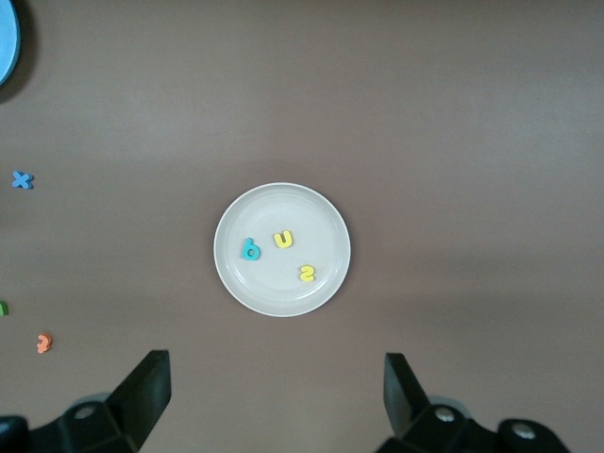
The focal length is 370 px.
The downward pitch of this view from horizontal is 81 deg.
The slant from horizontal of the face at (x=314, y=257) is 1 deg.
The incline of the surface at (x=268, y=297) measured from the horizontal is 20 deg.
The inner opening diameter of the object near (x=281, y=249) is 0.19 m.
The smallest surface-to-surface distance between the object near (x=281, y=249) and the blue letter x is 0.29 m.
